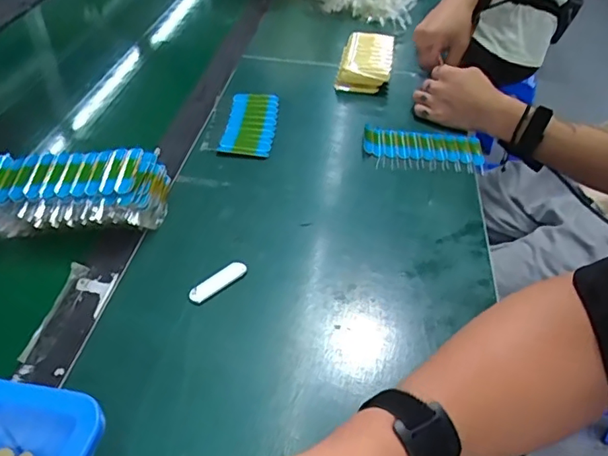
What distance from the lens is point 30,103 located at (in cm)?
196.9

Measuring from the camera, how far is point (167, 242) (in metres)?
0.522

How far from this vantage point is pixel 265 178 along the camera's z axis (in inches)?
23.83

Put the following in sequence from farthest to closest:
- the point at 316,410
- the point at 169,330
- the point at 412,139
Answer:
1. the point at 412,139
2. the point at 169,330
3. the point at 316,410

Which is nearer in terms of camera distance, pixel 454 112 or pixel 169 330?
pixel 169 330

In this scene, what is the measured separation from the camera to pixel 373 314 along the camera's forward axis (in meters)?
0.463

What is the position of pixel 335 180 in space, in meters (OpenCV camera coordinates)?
(0.037, -0.056, 0.611)

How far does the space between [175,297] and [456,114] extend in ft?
1.501

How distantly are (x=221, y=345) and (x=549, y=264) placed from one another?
0.618 m

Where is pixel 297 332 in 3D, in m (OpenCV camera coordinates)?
(-0.005, 0.090, 0.453)

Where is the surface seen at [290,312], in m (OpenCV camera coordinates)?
(-0.012, 0.076, 0.466)

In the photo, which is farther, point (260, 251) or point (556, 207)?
point (556, 207)

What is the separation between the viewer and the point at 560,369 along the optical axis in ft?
1.222

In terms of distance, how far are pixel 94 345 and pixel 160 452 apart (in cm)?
10.8

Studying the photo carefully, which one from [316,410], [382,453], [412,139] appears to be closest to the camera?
[382,453]

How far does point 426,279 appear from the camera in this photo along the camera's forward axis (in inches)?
19.74

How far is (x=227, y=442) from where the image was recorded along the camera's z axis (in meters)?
0.377

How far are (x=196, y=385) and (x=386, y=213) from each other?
27.0cm

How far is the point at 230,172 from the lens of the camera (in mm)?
605

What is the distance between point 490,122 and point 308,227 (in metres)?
0.327

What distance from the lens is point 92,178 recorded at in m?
0.515

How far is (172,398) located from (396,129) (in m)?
0.457

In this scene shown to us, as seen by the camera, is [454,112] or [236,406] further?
[454,112]
